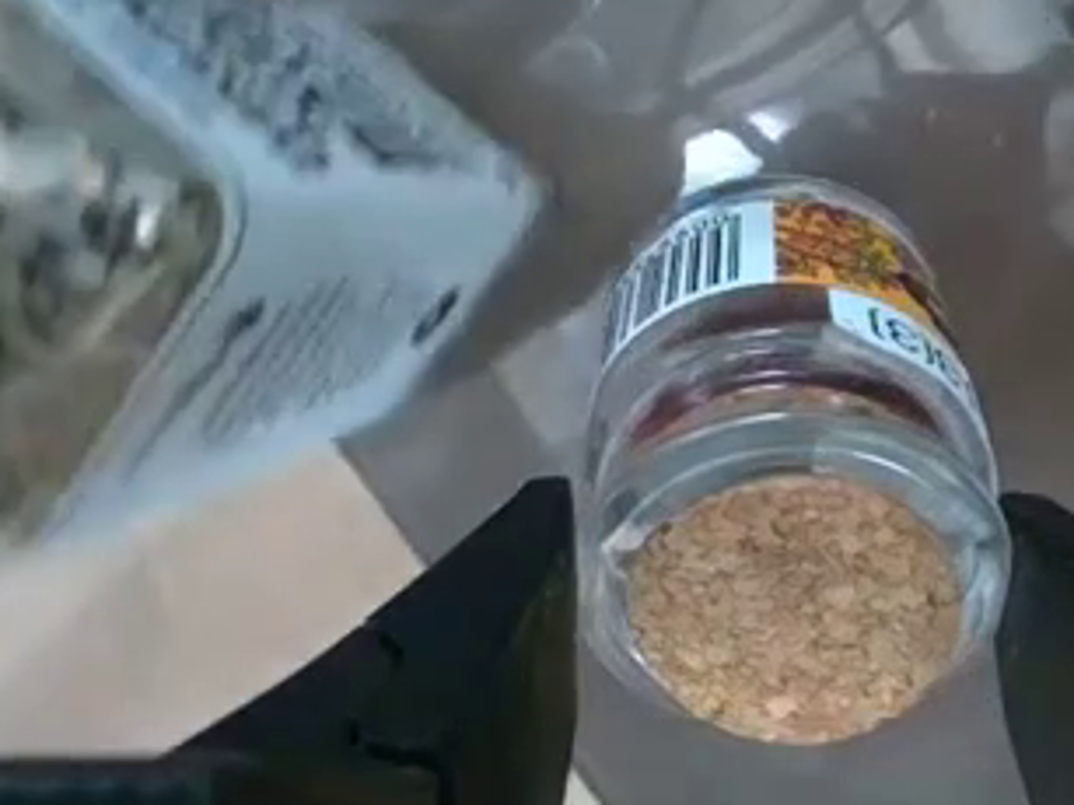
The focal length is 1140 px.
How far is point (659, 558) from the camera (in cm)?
9.5
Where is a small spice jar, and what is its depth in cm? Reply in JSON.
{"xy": [788, 498], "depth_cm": 9.2}
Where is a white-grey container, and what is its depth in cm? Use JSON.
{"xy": [26, 236], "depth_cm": 7.4}
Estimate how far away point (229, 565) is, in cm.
18.9
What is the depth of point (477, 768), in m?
0.07
